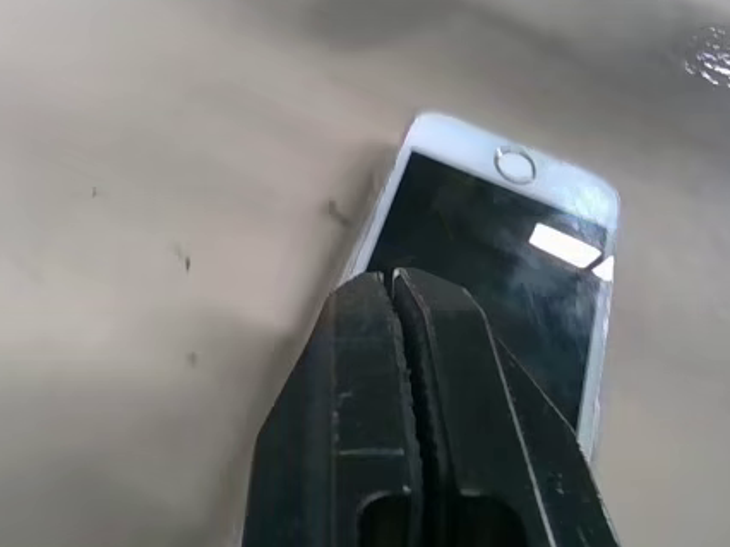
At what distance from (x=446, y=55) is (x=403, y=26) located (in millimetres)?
17

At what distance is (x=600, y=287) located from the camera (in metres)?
0.149

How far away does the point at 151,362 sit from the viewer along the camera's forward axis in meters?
0.127

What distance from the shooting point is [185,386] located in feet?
0.414

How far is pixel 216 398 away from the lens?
127mm

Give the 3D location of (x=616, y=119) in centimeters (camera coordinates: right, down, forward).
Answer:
(7.6, -4.7, 20.8)

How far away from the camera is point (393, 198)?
151 millimetres

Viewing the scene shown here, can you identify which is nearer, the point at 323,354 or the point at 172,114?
the point at 323,354

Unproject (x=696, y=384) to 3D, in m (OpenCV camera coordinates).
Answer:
(0.075, 0.025, 0.156)

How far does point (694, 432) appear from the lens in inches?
5.82

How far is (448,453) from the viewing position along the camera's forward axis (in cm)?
6.1

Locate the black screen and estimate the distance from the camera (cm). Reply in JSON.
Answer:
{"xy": [499, 225], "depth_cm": 14.9}

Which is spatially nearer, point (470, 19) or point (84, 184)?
point (84, 184)

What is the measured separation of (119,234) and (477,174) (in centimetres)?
8.1

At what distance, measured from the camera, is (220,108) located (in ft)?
0.564

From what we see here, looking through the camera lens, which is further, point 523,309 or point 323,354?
point 523,309

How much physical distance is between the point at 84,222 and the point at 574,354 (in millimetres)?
105
